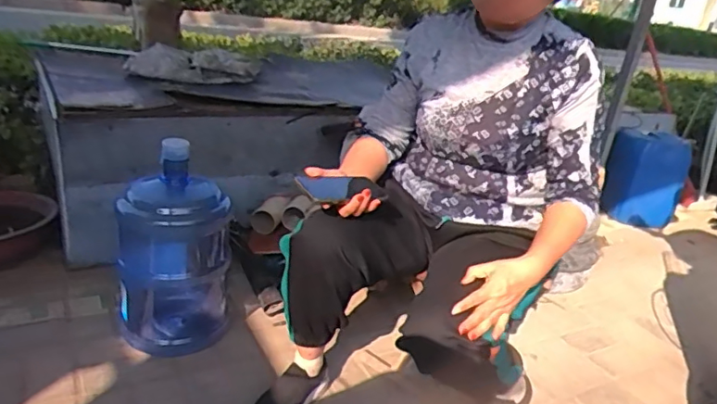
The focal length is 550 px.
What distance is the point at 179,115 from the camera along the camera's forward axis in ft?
5.02

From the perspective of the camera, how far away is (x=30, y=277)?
148.3 centimetres

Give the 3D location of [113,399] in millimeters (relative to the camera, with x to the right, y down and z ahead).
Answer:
(-501, 405, 1117)

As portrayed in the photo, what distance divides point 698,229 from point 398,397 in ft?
6.23

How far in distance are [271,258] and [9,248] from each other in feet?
2.31

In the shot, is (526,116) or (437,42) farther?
(437,42)

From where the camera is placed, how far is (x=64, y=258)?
1.57 metres

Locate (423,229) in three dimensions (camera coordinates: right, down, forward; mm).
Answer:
(128, 54, 1072)

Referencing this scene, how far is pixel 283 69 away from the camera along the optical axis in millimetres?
2220

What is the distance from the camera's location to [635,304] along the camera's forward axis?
171.1 centimetres

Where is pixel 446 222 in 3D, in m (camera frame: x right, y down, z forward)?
(0.170, 0.040, 1.047)

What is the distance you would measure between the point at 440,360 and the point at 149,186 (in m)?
0.76

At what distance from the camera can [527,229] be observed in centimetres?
105.0

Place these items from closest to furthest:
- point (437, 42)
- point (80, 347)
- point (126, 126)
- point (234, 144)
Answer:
point (437, 42)
point (80, 347)
point (126, 126)
point (234, 144)

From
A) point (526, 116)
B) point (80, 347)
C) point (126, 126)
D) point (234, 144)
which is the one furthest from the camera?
point (234, 144)

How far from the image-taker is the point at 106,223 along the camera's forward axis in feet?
5.03

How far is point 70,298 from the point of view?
1.42 meters

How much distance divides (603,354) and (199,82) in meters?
1.53

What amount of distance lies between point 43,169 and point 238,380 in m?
1.06

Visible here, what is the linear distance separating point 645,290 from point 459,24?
1.24 m

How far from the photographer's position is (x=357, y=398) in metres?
1.20

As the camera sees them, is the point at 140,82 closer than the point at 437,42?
No

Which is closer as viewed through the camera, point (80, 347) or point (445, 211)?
point (445, 211)
